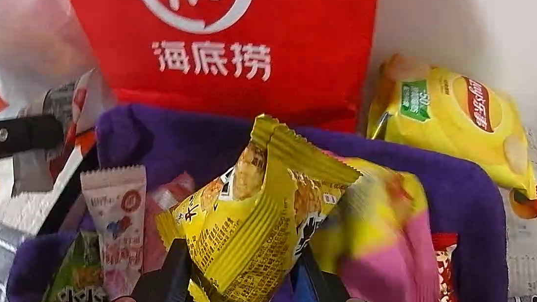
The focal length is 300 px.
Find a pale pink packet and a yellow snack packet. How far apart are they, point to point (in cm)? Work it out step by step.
Pale pink packet: at (112, 194), depth ≈ 14.5 cm
Yellow snack packet: at (247, 225), depth ≈ 9.0 cm
Offset in the image plane ≈ 6.7 cm
Depth offset = 14.5 − 9.0 = 5.5 cm
Distance = √(offset in the image plane² + depth offset²) = √(6.7² + 5.5²) = 8.7 cm
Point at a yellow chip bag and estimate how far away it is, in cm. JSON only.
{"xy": [427, 107], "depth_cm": 21.4}
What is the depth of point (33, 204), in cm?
26.1
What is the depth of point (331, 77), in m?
0.188
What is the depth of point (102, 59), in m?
0.240
